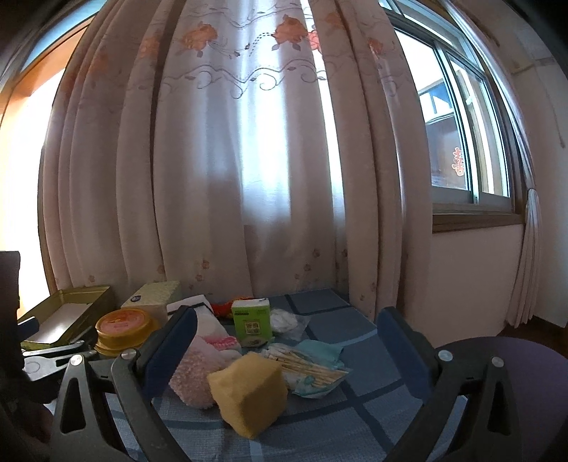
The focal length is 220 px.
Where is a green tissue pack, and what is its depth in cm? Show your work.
Position in the image: (252, 322)
Edge pixels: (234, 325), (271, 322)
Span in pixels = √((271 − 234)² + (325 − 322)²) = 37 px
True span ≈ 4.9 cm
Distance = focal length × true span ÷ span in pixels = 220 × 4.9 ÷ 37 = 29.1 cm
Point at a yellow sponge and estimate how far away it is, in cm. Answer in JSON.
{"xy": [249, 395], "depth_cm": 12.9}
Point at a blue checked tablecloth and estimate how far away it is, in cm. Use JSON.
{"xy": [341, 341], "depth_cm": 28.1}
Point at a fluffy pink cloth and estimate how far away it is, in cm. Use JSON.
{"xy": [194, 374], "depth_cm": 16.1}
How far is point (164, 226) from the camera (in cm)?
39.6
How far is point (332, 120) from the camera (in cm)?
40.4
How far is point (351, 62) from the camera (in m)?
0.301
